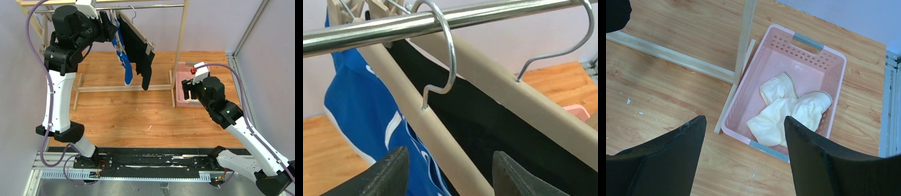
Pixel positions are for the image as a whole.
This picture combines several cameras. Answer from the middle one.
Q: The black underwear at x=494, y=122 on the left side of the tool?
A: No.
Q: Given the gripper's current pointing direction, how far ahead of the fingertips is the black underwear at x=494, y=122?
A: Estimated 6.2 cm.
